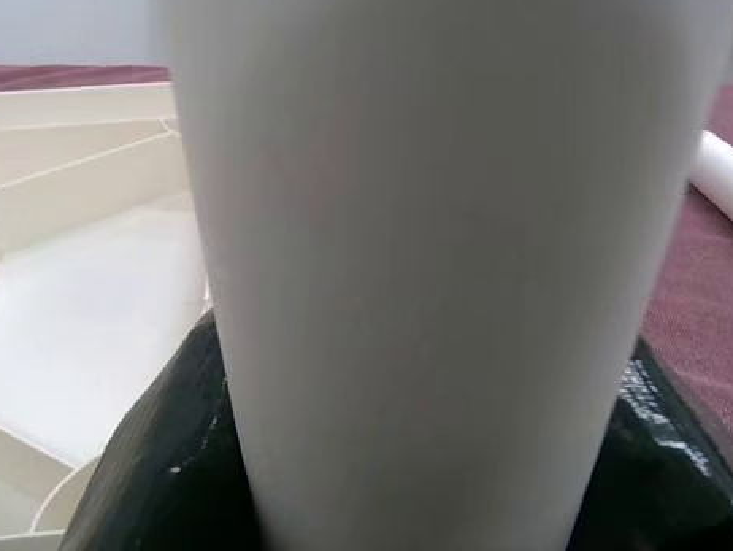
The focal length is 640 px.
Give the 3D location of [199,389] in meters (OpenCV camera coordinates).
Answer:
(-0.017, 0.011, 0.065)

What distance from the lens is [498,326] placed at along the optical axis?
62 millimetres

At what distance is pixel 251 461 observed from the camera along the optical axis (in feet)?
0.199

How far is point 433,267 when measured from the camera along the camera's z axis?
5.9 cm

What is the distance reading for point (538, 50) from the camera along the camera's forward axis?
0.161ft

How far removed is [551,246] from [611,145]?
0.033ft

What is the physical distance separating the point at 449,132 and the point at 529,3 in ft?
0.036

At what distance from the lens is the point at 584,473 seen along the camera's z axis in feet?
0.209

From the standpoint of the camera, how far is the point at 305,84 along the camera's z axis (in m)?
0.052

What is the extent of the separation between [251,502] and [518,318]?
0.031m

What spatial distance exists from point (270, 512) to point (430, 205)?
3.3cm

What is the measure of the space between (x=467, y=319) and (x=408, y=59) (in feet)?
0.082

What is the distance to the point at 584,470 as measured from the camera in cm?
6.4

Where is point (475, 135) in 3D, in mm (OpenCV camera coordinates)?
(9, -12, 52)

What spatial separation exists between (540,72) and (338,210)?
2.0 centimetres

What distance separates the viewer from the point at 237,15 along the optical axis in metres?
0.051

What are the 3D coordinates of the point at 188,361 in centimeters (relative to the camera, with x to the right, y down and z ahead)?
(-2.0, 0.9, 7.0)

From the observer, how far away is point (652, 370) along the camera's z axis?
71 millimetres
